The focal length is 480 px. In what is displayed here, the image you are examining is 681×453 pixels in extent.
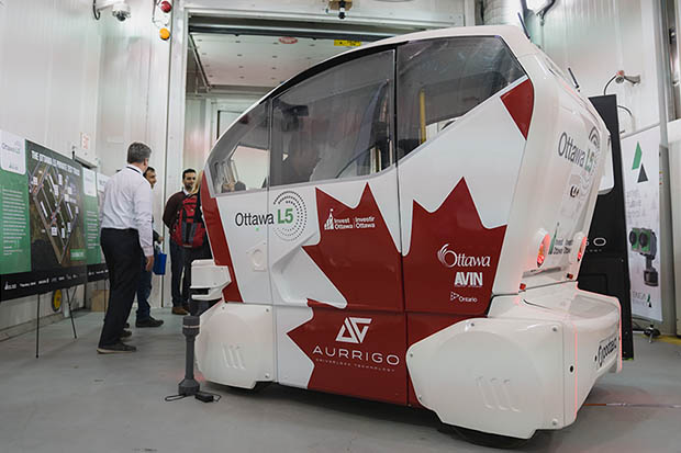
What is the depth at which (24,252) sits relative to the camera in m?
3.68

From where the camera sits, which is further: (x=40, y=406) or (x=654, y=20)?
(x=654, y=20)

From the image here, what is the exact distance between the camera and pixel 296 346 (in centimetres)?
246

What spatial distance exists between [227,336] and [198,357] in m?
0.32

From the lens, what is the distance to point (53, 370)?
323cm

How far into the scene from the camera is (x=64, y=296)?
5629 mm

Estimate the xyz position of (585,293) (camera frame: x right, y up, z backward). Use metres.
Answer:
(1.32, -0.36, -2.56)

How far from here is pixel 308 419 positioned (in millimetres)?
2271

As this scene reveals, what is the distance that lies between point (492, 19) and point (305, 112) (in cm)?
535

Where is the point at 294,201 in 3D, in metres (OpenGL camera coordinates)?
(-0.23, 0.13, -2.45)

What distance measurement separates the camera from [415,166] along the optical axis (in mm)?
2068

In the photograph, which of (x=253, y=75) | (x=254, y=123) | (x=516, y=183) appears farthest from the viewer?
(x=253, y=75)

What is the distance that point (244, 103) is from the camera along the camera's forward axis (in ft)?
37.8

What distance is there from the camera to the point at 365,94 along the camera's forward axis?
2.32 metres

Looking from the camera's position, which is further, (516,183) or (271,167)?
(271,167)

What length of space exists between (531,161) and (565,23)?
556 cm

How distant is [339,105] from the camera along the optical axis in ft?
7.93

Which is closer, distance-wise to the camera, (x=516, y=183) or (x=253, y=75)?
(x=516, y=183)

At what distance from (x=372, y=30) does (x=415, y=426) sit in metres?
6.92

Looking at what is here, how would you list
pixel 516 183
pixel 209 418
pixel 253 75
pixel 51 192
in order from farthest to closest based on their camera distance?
pixel 253 75 > pixel 51 192 > pixel 209 418 > pixel 516 183

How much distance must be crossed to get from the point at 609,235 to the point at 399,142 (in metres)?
1.90

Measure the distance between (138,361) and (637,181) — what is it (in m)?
4.93

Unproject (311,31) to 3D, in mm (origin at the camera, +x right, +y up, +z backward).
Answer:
(-468, 3141, -7637)
